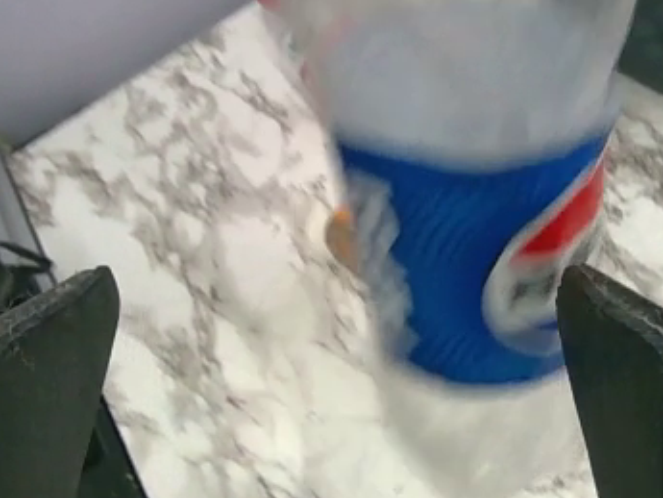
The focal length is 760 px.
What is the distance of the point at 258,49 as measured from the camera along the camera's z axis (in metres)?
0.70

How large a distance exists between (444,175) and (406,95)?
0.053 feet

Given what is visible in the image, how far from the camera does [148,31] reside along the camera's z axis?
2.484 ft

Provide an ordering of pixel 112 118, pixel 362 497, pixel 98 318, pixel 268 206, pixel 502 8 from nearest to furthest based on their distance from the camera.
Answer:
pixel 502 8 → pixel 98 318 → pixel 362 497 → pixel 268 206 → pixel 112 118

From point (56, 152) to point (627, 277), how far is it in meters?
0.51

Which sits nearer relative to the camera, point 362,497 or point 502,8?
point 502,8

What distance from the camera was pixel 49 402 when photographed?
12.3 centimetres

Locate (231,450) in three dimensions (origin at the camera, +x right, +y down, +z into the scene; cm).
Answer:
(-6.3, 12.7, 49.2)

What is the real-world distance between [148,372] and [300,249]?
0.14m

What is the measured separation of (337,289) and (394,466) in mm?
131

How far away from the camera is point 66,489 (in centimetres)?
13.0

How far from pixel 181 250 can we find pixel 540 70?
1.629 feet

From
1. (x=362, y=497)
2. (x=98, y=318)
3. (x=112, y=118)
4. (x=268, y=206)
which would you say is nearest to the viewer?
(x=98, y=318)

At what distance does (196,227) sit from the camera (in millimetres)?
604

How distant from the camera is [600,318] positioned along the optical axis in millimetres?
121

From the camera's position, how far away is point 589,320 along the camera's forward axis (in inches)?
5.00

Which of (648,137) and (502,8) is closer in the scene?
(502,8)

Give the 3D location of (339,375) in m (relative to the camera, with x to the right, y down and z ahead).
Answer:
(0.005, 0.081, 0.497)

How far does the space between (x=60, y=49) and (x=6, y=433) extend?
0.69 meters

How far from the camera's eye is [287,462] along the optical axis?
477mm

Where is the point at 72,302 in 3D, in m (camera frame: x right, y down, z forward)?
(-0.044, 0.009, 0.130)

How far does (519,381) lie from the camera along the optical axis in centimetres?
18.0

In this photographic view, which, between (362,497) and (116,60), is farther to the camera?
(116,60)
